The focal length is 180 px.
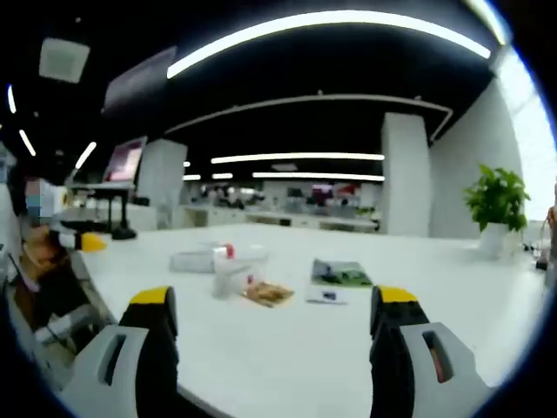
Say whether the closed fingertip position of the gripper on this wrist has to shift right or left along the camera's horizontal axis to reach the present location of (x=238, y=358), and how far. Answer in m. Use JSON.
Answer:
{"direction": "left", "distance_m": 0.044}

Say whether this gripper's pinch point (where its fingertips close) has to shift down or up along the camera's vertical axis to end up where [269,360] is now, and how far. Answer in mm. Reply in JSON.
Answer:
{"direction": "down", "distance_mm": 77}

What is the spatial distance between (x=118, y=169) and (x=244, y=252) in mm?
809

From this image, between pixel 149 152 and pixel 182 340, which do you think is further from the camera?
pixel 149 152

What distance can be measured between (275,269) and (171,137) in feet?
16.67

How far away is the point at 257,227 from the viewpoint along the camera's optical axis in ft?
3.50

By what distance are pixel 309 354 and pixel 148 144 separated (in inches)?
214.08

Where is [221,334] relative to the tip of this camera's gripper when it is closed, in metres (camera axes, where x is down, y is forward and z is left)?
(0.073, 0.023, 0.066)

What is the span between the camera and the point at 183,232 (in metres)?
0.72

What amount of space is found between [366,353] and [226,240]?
57.6cm

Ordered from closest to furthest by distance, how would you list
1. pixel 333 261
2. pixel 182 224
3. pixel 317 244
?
pixel 333 261 < pixel 317 244 < pixel 182 224

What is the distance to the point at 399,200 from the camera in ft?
7.62

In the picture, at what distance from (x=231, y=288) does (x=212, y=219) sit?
3.18 metres

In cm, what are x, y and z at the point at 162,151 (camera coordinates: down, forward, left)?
(-144.1, 391.0, 286.4)

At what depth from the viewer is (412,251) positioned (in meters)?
0.55

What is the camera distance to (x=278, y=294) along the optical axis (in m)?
0.25

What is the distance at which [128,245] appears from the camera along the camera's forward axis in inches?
15.47

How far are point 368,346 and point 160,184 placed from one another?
4870 mm

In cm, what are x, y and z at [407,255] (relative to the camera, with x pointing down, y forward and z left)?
(15.8, 49.2, -44.6)

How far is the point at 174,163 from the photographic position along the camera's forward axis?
13.957ft

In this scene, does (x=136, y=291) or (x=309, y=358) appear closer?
(x=309, y=358)

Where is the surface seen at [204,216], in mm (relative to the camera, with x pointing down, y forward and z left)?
(153, 3508, 1420)

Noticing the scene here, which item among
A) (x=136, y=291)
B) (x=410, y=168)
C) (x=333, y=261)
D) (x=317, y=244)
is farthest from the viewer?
(x=410, y=168)

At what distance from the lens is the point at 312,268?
1.288 ft

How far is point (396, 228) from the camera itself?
2.32 m

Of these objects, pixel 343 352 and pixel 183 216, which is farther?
pixel 183 216

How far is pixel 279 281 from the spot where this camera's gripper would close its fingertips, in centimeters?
20.0
